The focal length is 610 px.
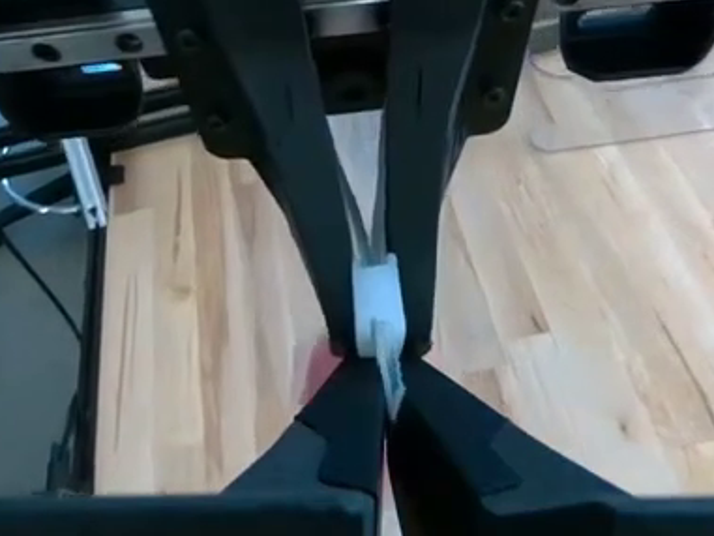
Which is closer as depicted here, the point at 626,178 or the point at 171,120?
the point at 626,178

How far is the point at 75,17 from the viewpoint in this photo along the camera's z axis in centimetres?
13.8

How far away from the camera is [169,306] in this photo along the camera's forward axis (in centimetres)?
58.5

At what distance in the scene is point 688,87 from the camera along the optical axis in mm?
654

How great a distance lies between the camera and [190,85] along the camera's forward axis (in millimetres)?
133

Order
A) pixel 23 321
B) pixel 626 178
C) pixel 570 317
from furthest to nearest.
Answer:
pixel 23 321, pixel 626 178, pixel 570 317

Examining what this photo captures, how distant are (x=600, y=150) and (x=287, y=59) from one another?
22.82 inches

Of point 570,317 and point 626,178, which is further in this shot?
point 626,178

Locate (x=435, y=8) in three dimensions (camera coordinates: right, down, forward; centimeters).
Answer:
(1.4, -4.8, 11.2)

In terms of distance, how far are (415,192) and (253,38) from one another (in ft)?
0.140

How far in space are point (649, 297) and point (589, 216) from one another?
95mm

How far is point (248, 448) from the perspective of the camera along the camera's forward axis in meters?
0.501

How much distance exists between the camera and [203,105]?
13.8 centimetres

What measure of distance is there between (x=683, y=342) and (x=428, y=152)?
1.583 feet

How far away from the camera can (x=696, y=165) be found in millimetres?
601

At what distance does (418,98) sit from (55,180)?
1.782m

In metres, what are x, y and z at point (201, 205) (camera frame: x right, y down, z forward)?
(-0.169, -0.068, 0.649)

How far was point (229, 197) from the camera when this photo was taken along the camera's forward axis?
651mm

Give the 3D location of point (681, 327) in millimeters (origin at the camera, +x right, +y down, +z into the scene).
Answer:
(268, 49, 515)

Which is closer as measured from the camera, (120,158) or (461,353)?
(461,353)

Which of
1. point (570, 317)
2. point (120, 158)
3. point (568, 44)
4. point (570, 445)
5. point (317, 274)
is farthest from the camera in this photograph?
point (120, 158)

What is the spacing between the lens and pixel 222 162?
68.0 centimetres
